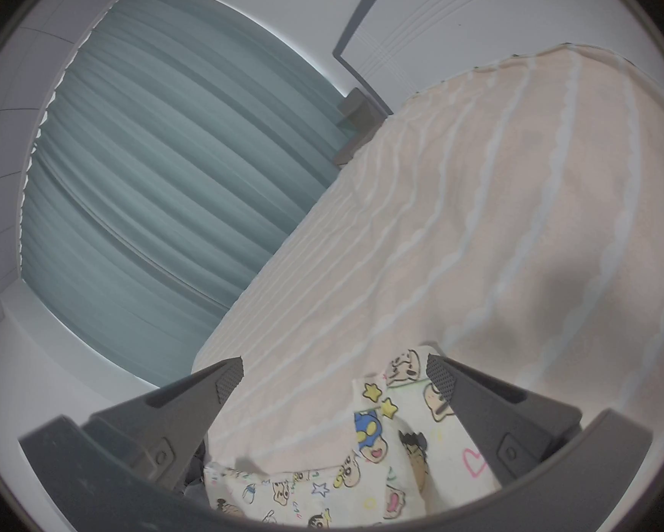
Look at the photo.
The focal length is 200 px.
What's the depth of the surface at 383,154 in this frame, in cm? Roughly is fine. That's 42 centimeters.
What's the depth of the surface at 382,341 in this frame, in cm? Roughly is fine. 24 centimeters, roughly.
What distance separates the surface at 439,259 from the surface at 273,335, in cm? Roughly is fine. It's about 43 centimeters.
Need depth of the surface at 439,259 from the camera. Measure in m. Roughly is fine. It's about 0.24 meters away.
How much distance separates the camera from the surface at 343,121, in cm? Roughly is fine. Roughly 105 centimeters.
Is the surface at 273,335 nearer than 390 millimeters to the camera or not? No
